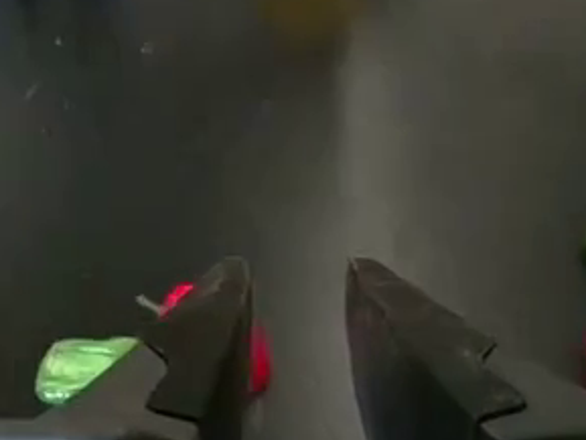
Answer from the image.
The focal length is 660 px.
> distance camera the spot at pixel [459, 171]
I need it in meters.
about 0.25 meters
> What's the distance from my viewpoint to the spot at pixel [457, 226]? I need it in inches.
about 10 inches
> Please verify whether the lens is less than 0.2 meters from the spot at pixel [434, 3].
nope
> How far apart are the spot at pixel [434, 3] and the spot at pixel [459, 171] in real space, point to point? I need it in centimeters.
about 10 centimeters
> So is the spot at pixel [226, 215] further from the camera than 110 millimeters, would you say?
yep
